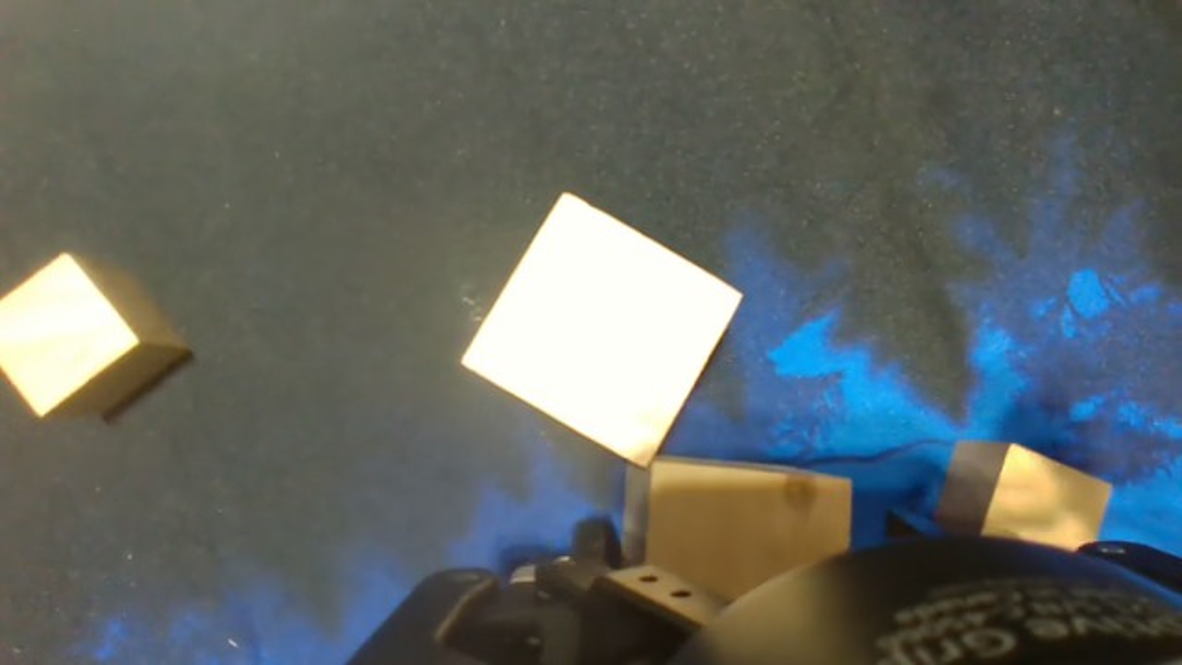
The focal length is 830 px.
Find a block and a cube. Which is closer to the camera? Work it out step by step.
Block: pixel (604, 324), depth ≈ 19.7 cm
Cube: pixel (1016, 495), depth ≈ 22.0 cm
Compare the depths: 19.7 < 22.0
Closer: block
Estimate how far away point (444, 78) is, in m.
0.250
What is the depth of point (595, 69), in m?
0.253
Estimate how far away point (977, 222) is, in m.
0.256
